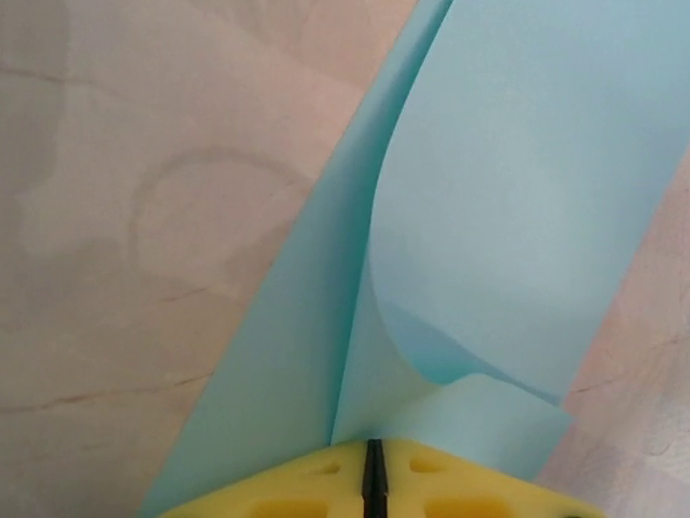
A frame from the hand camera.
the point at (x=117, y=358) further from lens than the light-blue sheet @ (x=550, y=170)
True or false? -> False.
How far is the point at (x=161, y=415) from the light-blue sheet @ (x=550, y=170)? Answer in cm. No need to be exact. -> Approximately 9 cm.
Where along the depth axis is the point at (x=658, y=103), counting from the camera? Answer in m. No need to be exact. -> Approximately 0.13 m.
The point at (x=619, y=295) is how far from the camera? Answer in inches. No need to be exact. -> Approximately 6 in.
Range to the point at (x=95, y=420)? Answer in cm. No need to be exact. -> Approximately 6 cm.
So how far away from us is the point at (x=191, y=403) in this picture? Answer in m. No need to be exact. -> Approximately 0.07 m.
